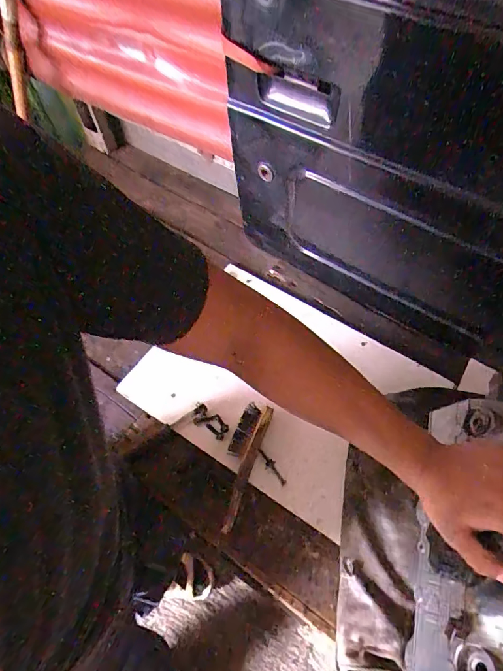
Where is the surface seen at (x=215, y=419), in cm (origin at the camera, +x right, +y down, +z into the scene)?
(-6.2, 14.8, 72.9)

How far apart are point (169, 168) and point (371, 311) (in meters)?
0.638

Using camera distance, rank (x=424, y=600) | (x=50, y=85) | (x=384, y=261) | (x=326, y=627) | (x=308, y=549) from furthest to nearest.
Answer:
(x=50, y=85) > (x=384, y=261) > (x=308, y=549) > (x=326, y=627) > (x=424, y=600)

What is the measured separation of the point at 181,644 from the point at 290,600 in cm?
72.4

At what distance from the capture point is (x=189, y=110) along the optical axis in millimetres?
829

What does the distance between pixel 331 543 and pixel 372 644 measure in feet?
0.445

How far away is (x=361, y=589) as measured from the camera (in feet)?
1.852

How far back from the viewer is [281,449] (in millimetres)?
690

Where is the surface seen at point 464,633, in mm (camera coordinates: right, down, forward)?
(182, 255, 339)

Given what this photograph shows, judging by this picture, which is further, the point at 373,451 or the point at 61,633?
the point at 61,633

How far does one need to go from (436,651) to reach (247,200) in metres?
0.745

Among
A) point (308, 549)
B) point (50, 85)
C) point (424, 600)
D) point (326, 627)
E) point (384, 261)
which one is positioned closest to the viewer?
point (424, 600)

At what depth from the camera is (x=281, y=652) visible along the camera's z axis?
1084mm

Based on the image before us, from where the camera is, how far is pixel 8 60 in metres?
0.931

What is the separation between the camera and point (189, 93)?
0.800 meters

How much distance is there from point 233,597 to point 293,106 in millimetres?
1204

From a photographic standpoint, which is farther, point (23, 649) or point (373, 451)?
point (23, 649)

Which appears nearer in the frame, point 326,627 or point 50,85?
point 326,627

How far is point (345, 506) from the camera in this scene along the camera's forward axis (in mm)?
633

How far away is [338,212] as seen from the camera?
70.0 cm

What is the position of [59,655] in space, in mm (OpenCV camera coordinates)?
(-269, 450, 589)

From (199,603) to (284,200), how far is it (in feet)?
3.547

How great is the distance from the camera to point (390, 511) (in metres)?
0.598
